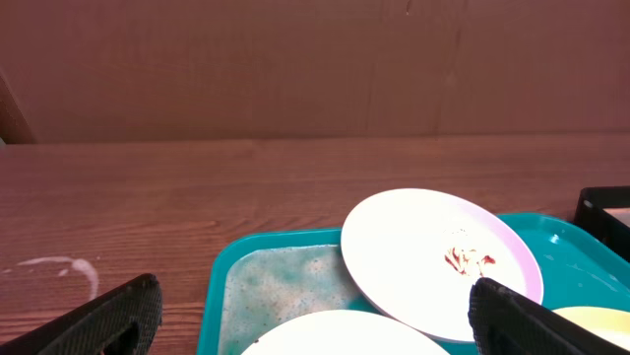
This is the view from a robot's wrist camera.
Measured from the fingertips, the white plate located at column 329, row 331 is thirteen centimetres away.
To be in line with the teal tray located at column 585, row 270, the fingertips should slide twenty-eight centimetres to the right.
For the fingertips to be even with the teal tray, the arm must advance eighteen centimetres.
